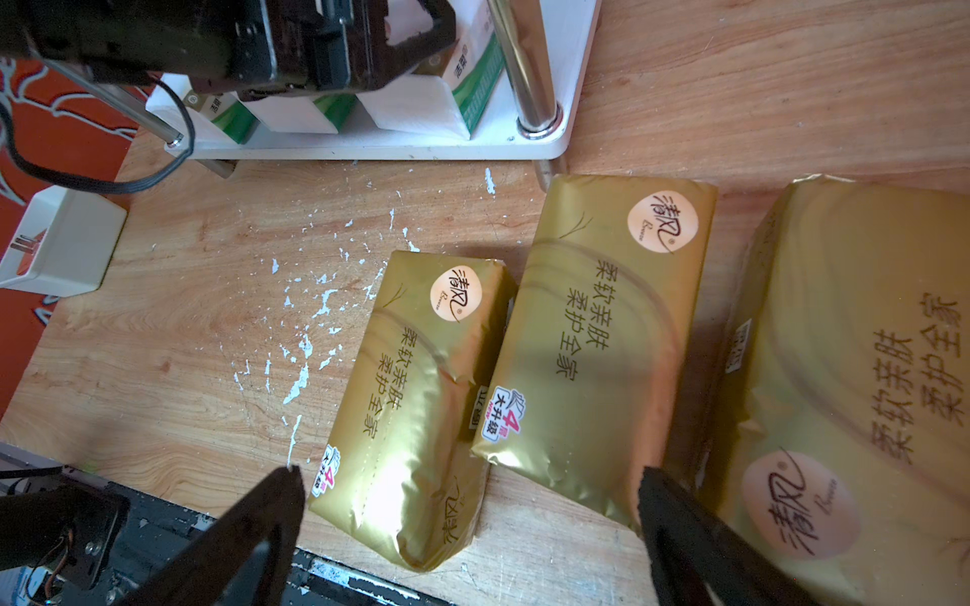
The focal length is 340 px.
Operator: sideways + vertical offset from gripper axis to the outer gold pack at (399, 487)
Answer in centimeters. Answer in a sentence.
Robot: It's 3.9 cm to the left and 6.9 cm down in the gripper's frame.
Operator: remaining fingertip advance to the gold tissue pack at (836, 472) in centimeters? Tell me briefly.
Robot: About 1.8 cm along the axis.
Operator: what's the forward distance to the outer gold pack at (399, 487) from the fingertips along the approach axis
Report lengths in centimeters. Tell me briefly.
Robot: Around 5.0 cm to go.
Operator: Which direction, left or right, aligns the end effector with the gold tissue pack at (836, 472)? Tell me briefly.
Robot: Should be right.
